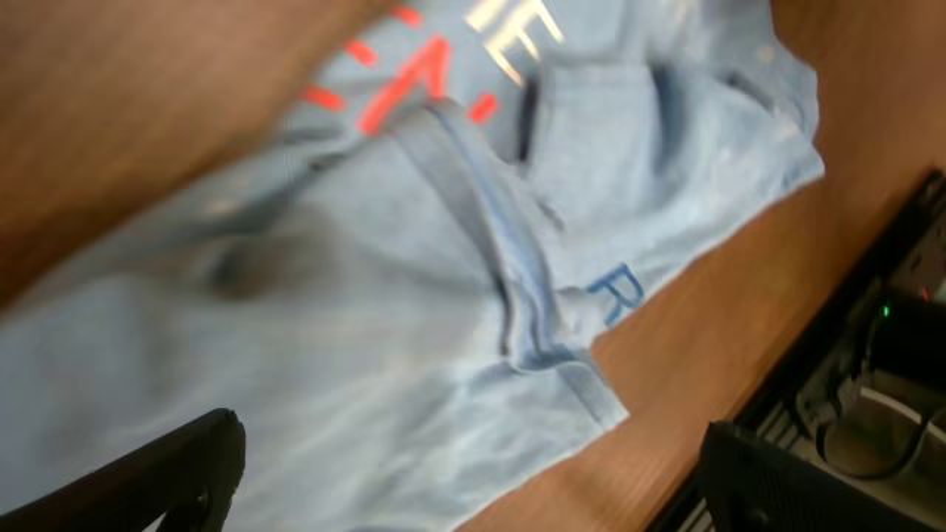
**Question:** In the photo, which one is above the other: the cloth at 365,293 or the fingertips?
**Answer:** In the photo, the cloth at 365,293 is above the fingertips.

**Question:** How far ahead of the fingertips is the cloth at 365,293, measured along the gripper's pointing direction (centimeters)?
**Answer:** About 9.8 centimeters along the axis.

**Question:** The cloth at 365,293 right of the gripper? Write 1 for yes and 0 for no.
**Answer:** 0

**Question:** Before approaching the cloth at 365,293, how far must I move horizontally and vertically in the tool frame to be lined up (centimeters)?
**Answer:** The gripper should go 4.3 centimeters to the left and 2.2 centimeters down.

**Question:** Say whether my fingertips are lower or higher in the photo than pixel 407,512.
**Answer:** In the photo, the fingertips appear higher than pixel 407,512.

